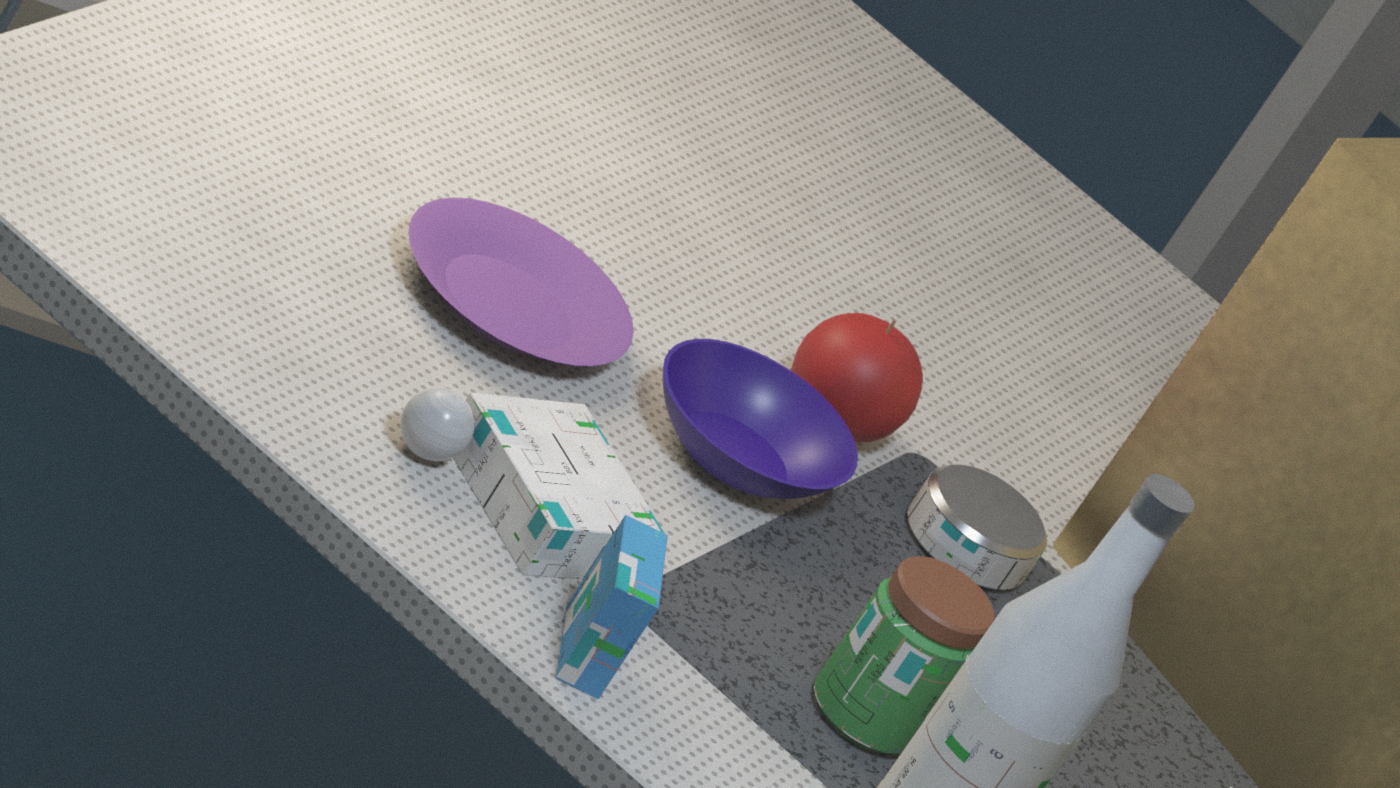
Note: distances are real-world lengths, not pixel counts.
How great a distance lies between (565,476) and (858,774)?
0.790 feet

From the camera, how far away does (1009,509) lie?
3.361 metres

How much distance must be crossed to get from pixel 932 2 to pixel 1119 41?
10.75 inches

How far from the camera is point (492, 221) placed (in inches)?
132.17

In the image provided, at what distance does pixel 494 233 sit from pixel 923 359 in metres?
0.336

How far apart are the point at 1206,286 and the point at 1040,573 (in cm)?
174.8

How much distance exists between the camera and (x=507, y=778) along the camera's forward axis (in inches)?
169.53

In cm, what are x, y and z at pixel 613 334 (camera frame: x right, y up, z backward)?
(-5.3, 3.7, -332.2)

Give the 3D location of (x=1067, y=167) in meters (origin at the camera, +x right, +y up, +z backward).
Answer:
(0.386, 0.238, -5.686)

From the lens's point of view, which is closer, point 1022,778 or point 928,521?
point 1022,778

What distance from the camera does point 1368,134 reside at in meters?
6.146

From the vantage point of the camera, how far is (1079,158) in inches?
225.09

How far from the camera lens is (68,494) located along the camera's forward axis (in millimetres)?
4306

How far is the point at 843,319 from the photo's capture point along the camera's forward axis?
3.372 meters

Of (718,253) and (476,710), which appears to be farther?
(476,710)

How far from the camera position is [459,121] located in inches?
136.60

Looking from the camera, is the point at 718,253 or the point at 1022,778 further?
the point at 718,253
